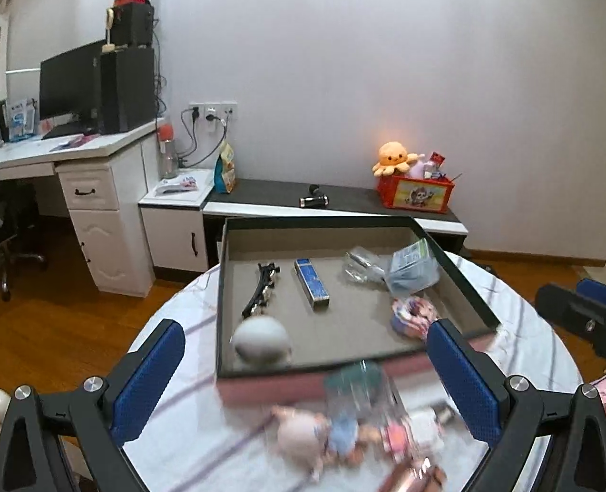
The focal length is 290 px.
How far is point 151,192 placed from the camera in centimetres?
117.5

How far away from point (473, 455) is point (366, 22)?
4.823ft

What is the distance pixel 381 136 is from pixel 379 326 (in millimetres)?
1226

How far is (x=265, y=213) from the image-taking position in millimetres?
1160

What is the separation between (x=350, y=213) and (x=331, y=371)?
1075 millimetres

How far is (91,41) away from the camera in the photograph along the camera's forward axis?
3.195ft

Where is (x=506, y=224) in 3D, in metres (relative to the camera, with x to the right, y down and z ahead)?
(1.327, -0.132, 1.578)

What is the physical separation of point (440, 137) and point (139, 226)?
150.8cm

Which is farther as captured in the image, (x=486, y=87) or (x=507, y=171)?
(x=507, y=171)

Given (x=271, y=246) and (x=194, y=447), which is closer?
(x=194, y=447)

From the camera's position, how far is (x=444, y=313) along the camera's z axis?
0.331m

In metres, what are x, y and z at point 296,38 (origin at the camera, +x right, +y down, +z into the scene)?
(-0.029, -0.927, 1.076)

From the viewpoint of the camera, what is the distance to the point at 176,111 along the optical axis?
125.4 centimetres

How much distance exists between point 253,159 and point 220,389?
52.17 inches

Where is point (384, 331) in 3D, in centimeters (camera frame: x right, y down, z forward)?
(9.1, 9.6, 31.1)

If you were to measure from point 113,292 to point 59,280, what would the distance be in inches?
16.67

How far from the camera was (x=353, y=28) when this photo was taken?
40.92 inches

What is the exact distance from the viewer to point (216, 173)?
1249 millimetres

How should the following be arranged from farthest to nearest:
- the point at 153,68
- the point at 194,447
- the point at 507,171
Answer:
the point at 507,171 > the point at 153,68 > the point at 194,447

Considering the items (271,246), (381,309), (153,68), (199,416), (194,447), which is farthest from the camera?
(153,68)

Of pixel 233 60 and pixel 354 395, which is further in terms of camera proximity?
pixel 233 60

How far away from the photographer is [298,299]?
1.129ft

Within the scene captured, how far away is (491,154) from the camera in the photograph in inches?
52.71
